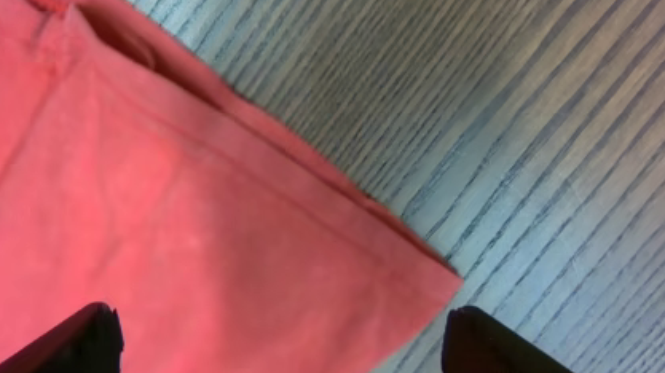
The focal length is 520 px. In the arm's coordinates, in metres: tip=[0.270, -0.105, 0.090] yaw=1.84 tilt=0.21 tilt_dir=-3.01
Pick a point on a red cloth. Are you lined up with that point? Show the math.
Red cloth: pixel (32, 171)
Where the gripper would land: (274, 178)
Error right in the image: about -0.088 m
Error up in the image: about 0.003 m
Image right, in the arm's axes = (cos(yaw), sin(yaw)) = (cos(1.84), sin(1.84)) = (-0.266, 0.964)
Image up, in the arm's axes = (-sin(yaw), cos(yaw)) = (-0.964, -0.266)
Move = error right * image right + error up * image up = -0.088 * (-0.266, 0.964) + 0.003 * (-0.964, -0.266) = (0.021, -0.086) m
New position = tip + move = (0.270, -0.105) + (0.021, -0.086) = (0.291, -0.191) m
Distance to move = sqrt(0.021^2 + (-0.086)^2) = 0.089 m
Lined up (within 0.02 m)? 0.089 >= 0.02, so no
